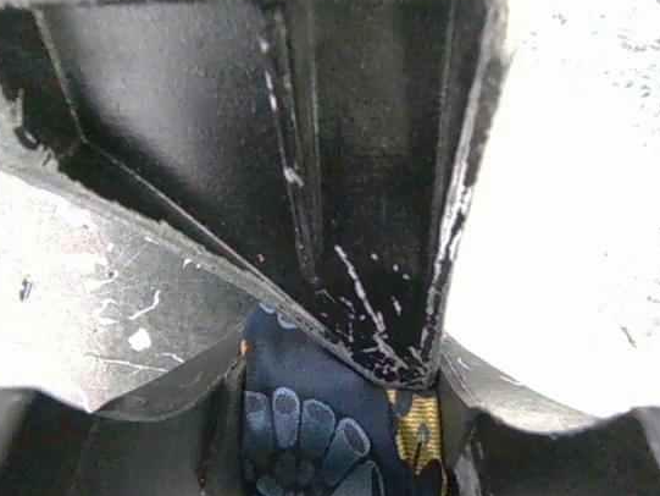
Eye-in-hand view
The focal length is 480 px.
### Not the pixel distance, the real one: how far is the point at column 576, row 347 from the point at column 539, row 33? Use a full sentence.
The point at column 576, row 347 and the point at column 539, row 33 are 9.9 centimeters apart.

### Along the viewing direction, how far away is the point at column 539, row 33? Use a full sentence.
From the viewpoint of this photo, the point at column 539, row 33 is 13.8 centimeters away.

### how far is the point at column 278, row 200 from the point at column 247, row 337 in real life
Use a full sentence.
Measured point to point, the point at column 247, row 337 and the point at column 278, row 200 are 5.8 centimeters apart.

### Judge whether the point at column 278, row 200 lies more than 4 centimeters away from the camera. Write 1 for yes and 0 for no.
1

